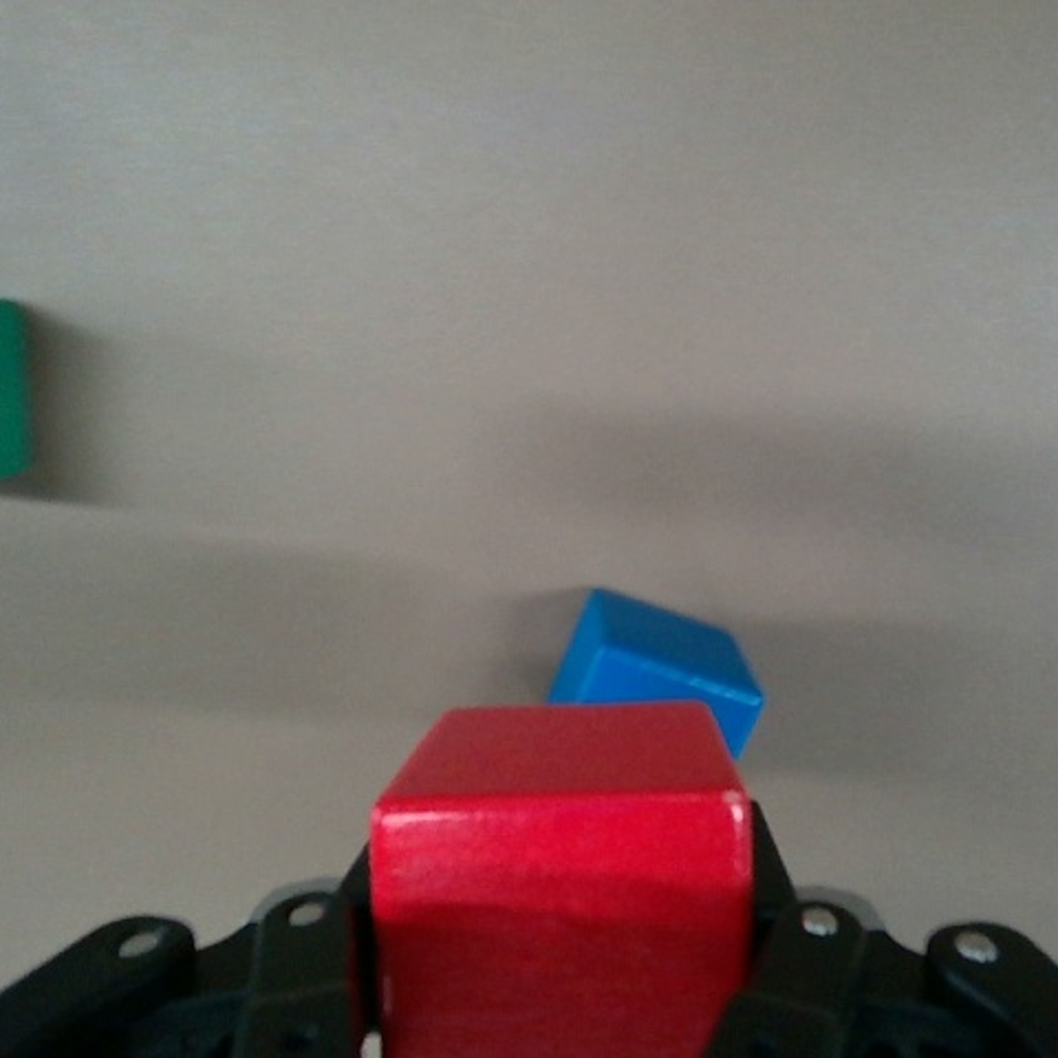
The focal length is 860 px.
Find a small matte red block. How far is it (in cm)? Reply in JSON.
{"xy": [565, 849], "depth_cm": 11.4}
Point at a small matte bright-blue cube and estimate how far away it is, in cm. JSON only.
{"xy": [633, 651], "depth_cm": 23.5}
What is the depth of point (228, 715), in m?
0.275
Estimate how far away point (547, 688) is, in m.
0.282
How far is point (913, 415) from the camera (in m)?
0.267
